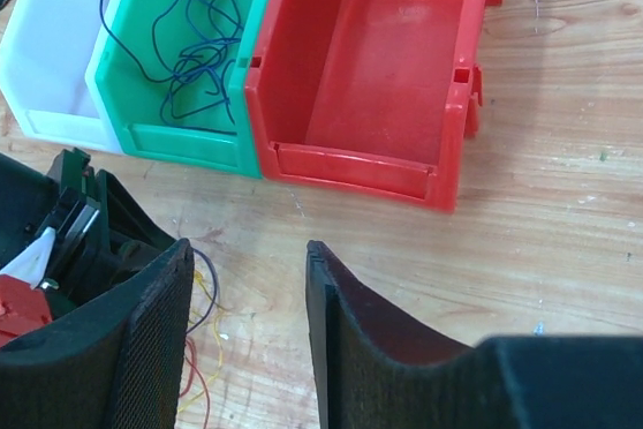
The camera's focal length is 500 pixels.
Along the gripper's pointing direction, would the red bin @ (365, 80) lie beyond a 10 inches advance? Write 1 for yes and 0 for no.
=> 0
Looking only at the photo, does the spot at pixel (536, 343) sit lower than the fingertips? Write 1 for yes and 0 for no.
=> 1
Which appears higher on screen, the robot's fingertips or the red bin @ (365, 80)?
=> the red bin @ (365, 80)
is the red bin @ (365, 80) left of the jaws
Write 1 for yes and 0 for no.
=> 0
